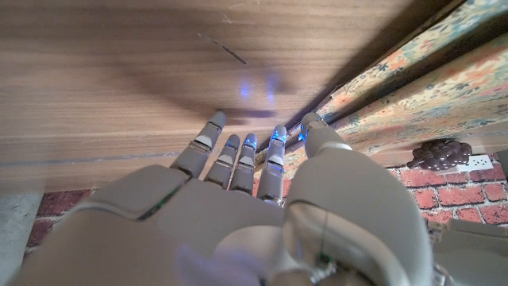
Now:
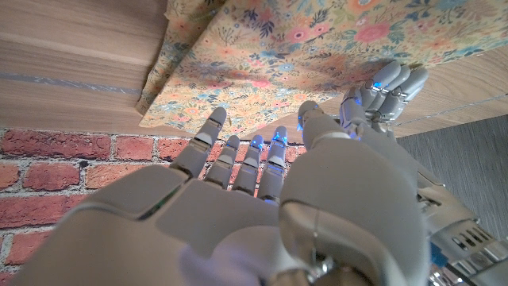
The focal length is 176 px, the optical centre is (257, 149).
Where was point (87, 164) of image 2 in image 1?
hidden
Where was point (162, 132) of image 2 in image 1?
hidden
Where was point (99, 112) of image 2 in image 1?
hidden
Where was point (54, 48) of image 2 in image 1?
[185, 133]
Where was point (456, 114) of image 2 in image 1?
out of view
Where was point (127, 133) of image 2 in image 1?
hidden
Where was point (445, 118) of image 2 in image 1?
out of view
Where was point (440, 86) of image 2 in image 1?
out of view
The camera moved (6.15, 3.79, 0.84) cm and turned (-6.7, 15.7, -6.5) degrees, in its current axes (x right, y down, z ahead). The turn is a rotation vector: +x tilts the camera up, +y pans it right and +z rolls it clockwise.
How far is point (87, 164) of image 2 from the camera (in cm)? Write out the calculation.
Same point in image 1: hidden, so can't triangulate
Depth ≈ 43.2 cm
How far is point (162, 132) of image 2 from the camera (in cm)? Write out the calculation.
Same point in image 1: hidden, so can't triangulate
Depth ≈ 47.2 cm
